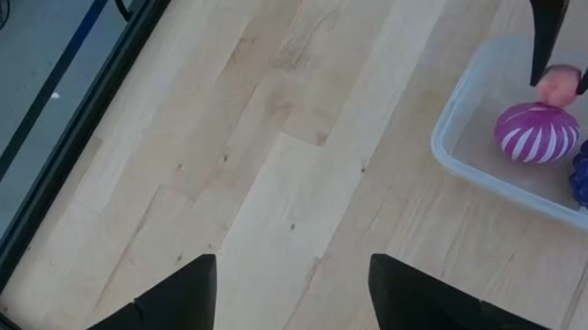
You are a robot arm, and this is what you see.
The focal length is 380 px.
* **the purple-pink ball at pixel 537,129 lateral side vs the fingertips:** right
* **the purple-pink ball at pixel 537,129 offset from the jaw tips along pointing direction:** 183 mm
